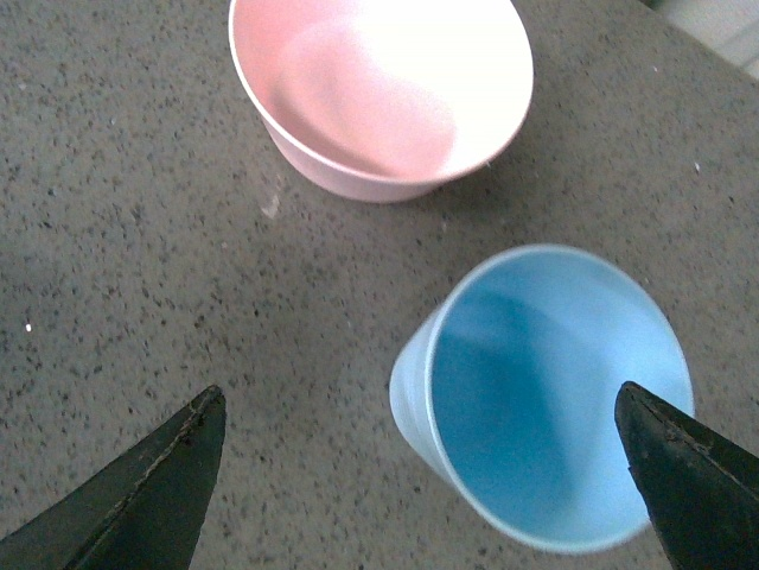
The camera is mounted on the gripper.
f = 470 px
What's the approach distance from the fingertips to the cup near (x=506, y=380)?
Approx. 0.076 m.
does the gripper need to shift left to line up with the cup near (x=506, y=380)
No
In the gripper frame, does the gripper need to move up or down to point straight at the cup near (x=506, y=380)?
Down.
